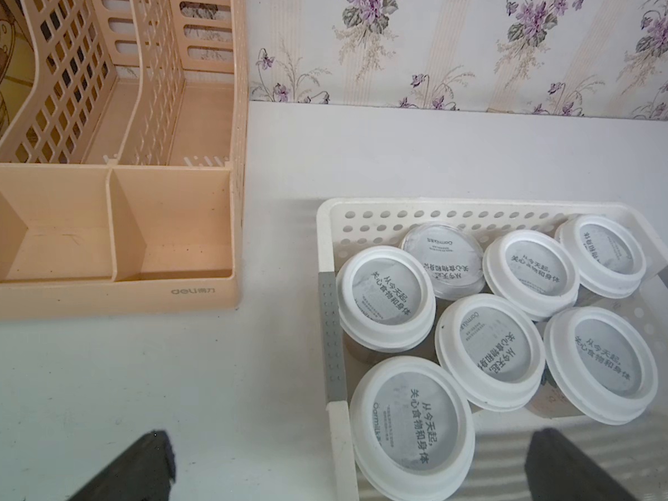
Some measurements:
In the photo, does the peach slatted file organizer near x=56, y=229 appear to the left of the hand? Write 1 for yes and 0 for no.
1
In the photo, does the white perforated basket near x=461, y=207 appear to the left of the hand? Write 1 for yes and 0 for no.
0
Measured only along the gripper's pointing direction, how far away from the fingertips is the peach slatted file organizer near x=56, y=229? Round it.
about 20cm
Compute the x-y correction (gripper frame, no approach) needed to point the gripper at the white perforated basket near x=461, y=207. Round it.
9cm right, then 4cm down
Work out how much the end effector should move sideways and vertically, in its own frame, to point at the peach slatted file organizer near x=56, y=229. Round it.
23cm left, then 4cm down
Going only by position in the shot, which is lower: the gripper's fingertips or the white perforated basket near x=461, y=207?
the gripper's fingertips
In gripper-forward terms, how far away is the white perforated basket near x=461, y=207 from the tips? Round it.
about 23cm
